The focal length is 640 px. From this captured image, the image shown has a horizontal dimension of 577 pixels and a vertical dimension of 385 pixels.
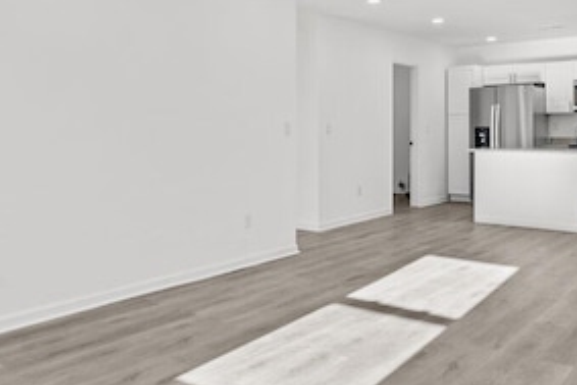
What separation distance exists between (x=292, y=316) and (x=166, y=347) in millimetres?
885

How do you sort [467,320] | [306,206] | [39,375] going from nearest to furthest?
[39,375] < [467,320] < [306,206]

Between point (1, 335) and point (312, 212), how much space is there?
13.5ft

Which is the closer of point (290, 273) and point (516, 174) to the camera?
point (290, 273)

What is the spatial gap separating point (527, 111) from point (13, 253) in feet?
24.4

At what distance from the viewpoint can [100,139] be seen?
4.17 meters

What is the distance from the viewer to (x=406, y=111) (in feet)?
33.3

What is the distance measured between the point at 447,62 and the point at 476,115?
108cm

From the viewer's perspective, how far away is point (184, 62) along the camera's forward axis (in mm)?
4738

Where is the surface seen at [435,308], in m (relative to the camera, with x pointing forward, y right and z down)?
(4.27, 0.93, 0.74)

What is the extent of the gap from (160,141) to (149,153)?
134 millimetres

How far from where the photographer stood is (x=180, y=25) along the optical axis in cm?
468

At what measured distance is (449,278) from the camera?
509 cm

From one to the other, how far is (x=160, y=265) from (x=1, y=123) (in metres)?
1.62

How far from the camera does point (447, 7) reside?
695 centimetres

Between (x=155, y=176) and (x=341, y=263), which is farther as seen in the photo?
(x=341, y=263)

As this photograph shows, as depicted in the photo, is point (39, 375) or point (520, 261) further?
point (520, 261)

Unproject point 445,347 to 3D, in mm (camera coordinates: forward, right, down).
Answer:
(3559, 827, 816)

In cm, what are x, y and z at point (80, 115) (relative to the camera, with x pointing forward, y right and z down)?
(402, -136, -51)

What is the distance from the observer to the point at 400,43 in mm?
8783

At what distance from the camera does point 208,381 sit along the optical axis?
9.98ft

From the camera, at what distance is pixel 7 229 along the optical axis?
3659 mm

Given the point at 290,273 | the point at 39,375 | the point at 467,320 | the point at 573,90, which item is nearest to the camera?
the point at 39,375
